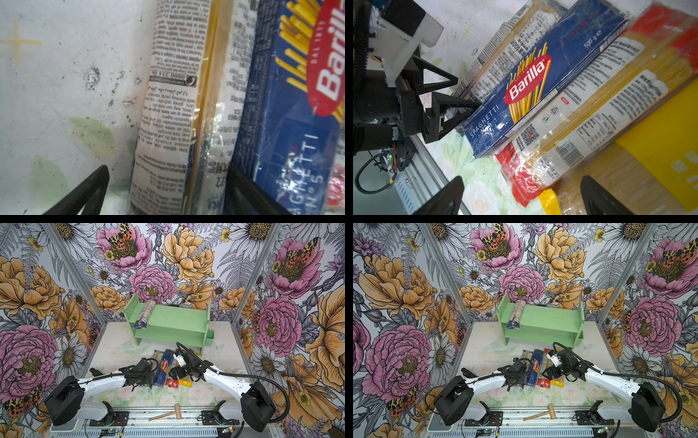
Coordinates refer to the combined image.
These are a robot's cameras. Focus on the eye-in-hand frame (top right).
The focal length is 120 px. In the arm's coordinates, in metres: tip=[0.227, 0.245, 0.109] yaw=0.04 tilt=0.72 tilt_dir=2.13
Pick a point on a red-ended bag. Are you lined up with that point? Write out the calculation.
Red-ended bag: at (568, 130)
Where the gripper would land if lowered straight down: (541, 163)
Error right in the image ≈ 0.034 m
Error up in the image ≈ 0.038 m
Image right, in the arm's axes = (cos(yaw), sin(yaw)) = (cos(0.04), sin(0.04)) = (0.999, 0.040)
Image up, in the arm's axes = (-sin(yaw), cos(yaw)) = (-0.040, 0.999)
Move = error right × image right + error up × image up = 0.034 × (0.999, 0.040) + 0.038 × (-0.040, 0.999) = (0.032, 0.039) m
Target = tip + move = (0.227, 0.245) + (0.032, 0.039) = (0.259, 0.284) m
Length of the move = √(0.032² + 0.039²) = 0.050 m
Lined up (within 0.02 m)? 0.050 ≥ 0.02, so no
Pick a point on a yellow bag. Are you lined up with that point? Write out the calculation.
Yellow bag: at (661, 141)
Where the gripper would land if lowered straight down: (541, 163)
Error right in the image ≈ 0.118 m
Error up in the image ≈ 0.027 m
Image right, in the arm's axes = (cos(yaw), sin(yaw)) = (cos(0.04), sin(0.04)) = (0.999, 0.040)
Image up, in the arm's axes = (-sin(yaw), cos(yaw)) = (-0.040, 0.999)
Move = error right × image right + error up × image up = 0.118 × (0.999, 0.040) + 0.027 × (-0.040, 0.999) = (0.117, 0.032) m
Target = tip + move = (0.227, 0.245) + (0.117, 0.032) = (0.344, 0.277) m
Length of the move = √(0.117² + 0.032²) = 0.121 m
Lined up (within 0.02 m)? 0.121 ≥ 0.02, so no
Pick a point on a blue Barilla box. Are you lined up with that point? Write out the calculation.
Blue Barilla box: at (530, 83)
Where the gripper would land if lowered straight down: (541, 163)
Error right in the image ≈ -0.010 m
Error up in the image ≈ 0.096 m
Image right, in the arm's axes = (cos(yaw), sin(yaw)) = (cos(0.04), sin(0.04)) = (0.999, 0.040)
Image up, in the arm's axes = (-sin(yaw), cos(yaw)) = (-0.040, 0.999)
Move = error right × image right + error up × image up = -0.010 × (0.999, 0.040) + 0.096 × (-0.040, 0.999) = (-0.014, 0.096) m
Target = tip + move = (0.227, 0.245) + (-0.014, 0.096) = (0.213, 0.341) m
Length of the move = √((-0.014)² + 0.096²) = 0.097 m
Lined up (within 0.02 m)? 0.097 ≥ 0.02, so no
